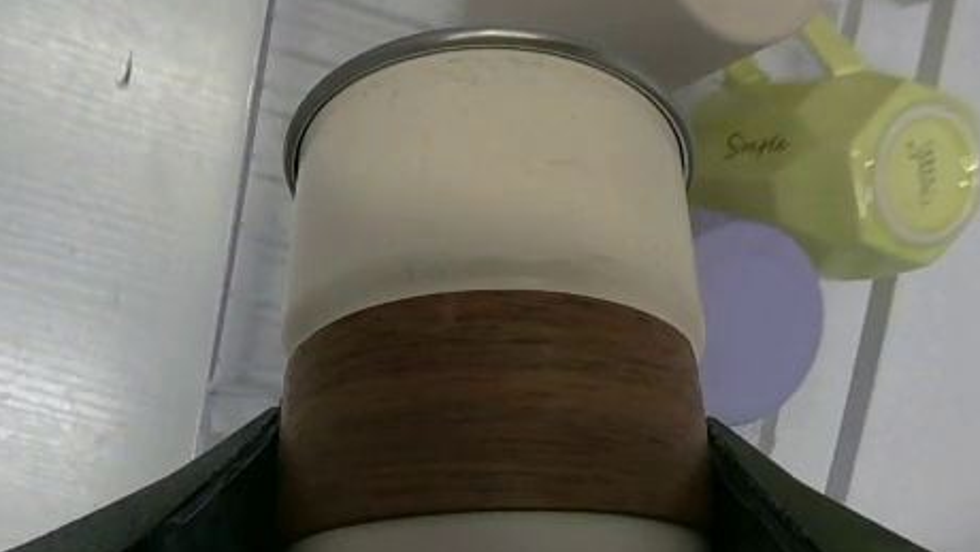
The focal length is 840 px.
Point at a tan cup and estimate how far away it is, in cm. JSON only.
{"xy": [497, 431], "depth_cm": 10.2}
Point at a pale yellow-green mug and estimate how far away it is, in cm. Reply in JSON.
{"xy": [861, 158], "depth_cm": 27.0}
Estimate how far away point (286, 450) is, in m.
0.119
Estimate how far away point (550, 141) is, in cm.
12.0
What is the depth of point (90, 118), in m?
0.326
